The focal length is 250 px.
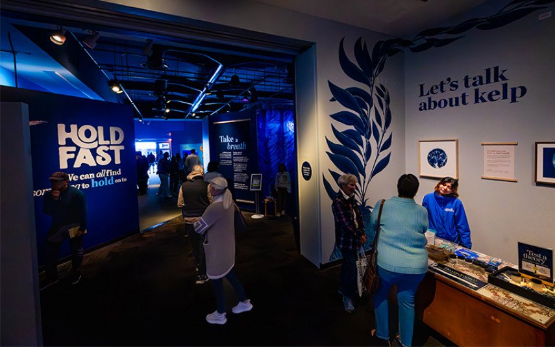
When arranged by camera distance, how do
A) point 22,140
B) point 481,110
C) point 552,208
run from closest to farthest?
point 22,140, point 552,208, point 481,110

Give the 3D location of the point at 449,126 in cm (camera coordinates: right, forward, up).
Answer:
(277, 407, 76)

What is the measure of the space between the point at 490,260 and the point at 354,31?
12.2 feet

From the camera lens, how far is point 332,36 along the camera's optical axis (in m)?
4.00

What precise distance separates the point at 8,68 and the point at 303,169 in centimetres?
660

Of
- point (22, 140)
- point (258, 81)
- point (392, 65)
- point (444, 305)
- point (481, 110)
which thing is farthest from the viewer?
point (258, 81)

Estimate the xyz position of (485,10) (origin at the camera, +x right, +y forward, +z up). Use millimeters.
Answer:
(2871, 3492, 2247)

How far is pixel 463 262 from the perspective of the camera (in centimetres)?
257

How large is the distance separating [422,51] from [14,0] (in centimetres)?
554

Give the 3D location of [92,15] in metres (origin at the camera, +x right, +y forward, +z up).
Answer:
(-2.13, 2.91, 1.81)

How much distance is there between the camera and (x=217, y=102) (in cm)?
1309

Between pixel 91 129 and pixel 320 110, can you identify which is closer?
pixel 320 110

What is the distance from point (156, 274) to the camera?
4.02m

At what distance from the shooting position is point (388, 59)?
14.9 feet

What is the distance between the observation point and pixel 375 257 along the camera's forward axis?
8.29 ft

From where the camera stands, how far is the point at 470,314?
83.8 inches

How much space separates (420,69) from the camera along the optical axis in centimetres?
443

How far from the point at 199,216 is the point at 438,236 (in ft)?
11.0

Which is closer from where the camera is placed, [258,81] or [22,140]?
[22,140]

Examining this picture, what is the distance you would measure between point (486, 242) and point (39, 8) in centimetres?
636

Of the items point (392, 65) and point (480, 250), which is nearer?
point (480, 250)

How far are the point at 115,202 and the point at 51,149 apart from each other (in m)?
1.57

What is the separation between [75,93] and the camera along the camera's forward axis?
25.1 ft
